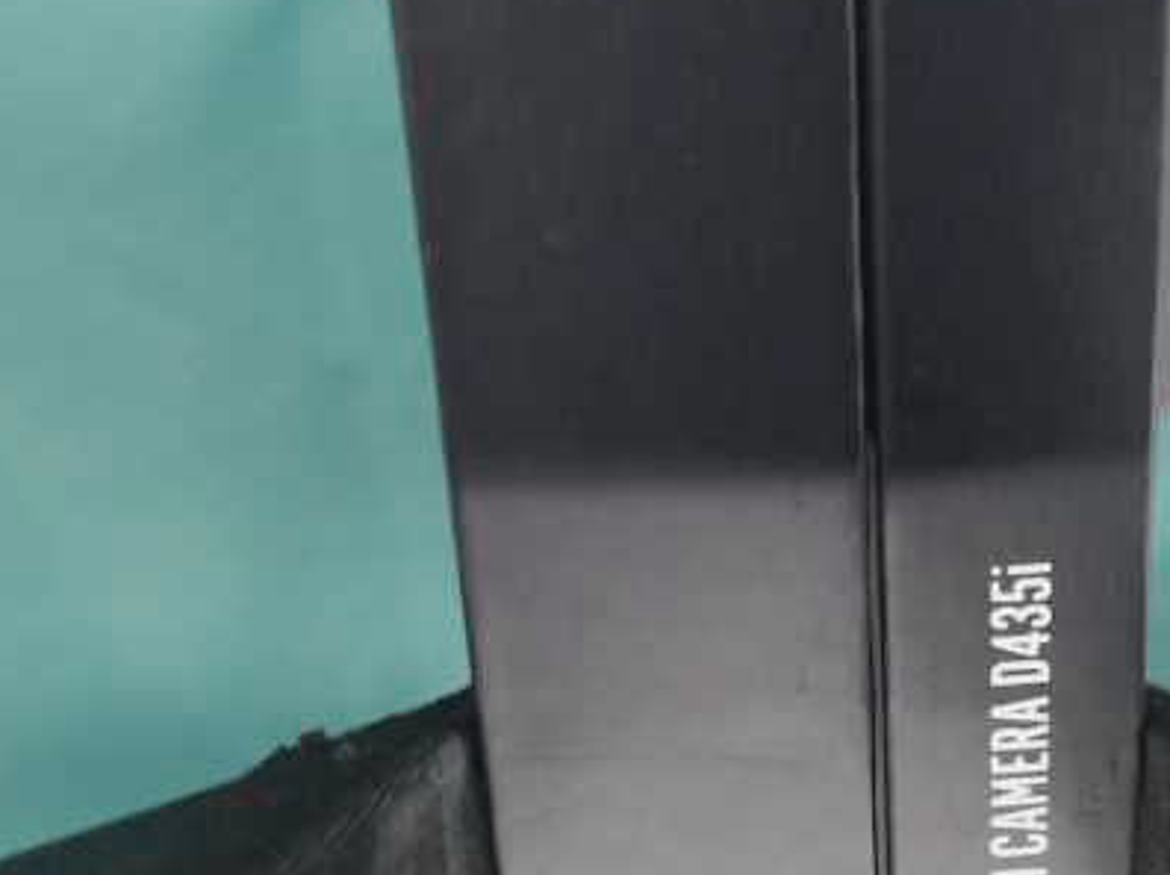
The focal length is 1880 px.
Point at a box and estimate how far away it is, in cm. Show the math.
Location: (764, 549)
Edge pixels: (470, 627), (1147, 627)
Size in the image = 1147 − 470 = 677 px
Actual size ≈ 5.3 cm
Depth = focal length × actual size / size in the image = 1880 × 5.3 / 677 = 14.7 cm
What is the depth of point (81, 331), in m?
0.42
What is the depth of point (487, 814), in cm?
15.3
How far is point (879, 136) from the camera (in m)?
0.13
